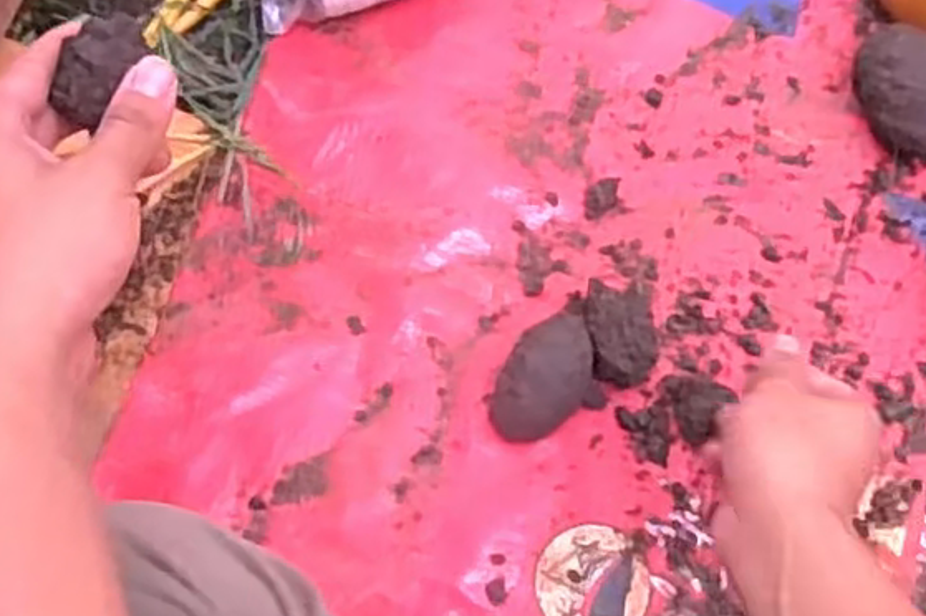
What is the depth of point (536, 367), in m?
0.57
